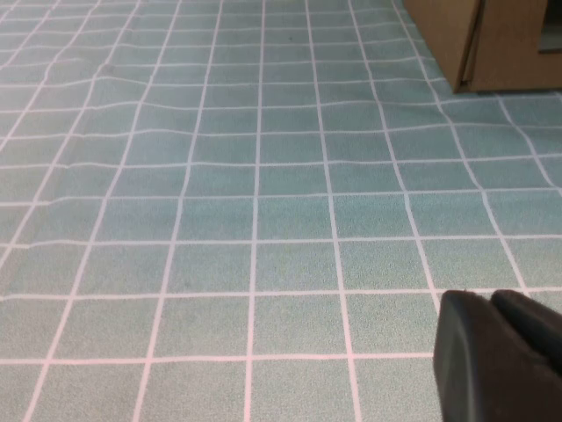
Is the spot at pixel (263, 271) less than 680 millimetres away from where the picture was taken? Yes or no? Yes
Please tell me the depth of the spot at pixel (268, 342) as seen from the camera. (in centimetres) 25.6 centimetres
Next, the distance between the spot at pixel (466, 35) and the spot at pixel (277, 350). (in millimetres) 277 millimetres
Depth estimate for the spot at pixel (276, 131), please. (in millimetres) 394 millimetres
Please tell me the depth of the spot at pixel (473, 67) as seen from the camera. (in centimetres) 40.4 centimetres
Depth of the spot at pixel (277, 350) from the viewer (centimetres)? 25.3 centimetres
